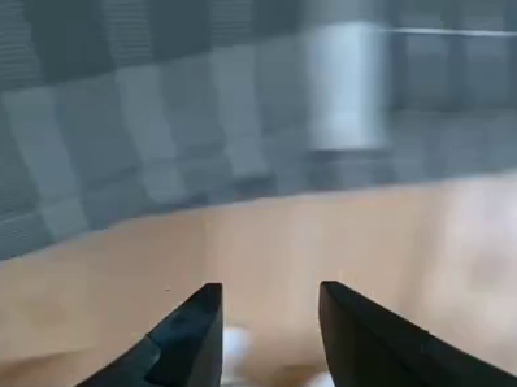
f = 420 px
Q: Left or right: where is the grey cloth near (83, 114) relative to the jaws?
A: left
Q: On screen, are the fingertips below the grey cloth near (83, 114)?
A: yes
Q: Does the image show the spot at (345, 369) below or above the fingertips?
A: below
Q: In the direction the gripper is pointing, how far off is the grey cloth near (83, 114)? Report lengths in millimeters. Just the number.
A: 24
